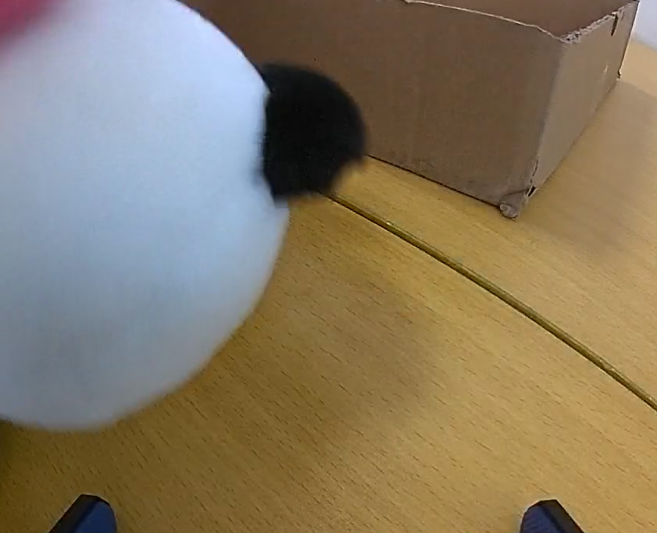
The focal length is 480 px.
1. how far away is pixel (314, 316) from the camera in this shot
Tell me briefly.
Somewhere near 6.2in.
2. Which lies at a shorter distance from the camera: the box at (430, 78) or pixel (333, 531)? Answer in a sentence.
I'd say pixel (333, 531).
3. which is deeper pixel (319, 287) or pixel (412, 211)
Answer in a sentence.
Pixel (412, 211) lies farther out.
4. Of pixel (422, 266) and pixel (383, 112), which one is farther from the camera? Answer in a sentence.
That's pixel (383, 112).
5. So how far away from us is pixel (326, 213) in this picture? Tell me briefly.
Approximately 7.9in.
